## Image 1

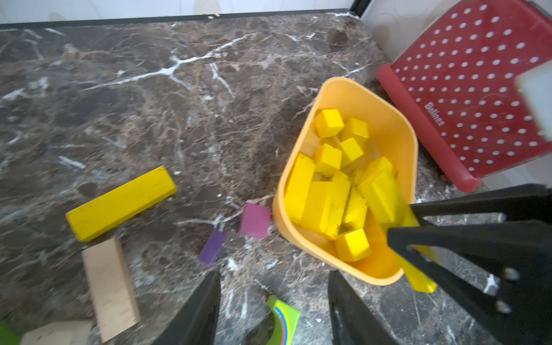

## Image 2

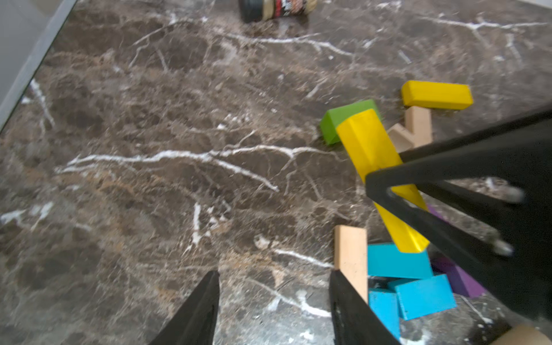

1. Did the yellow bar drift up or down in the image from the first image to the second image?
up
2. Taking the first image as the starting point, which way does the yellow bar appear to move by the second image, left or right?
right
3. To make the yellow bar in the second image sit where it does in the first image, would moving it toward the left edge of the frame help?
yes
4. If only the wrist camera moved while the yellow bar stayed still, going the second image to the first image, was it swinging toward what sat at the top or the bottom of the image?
the top
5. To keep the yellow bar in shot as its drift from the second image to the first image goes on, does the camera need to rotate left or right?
left
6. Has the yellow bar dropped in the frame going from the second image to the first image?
yes
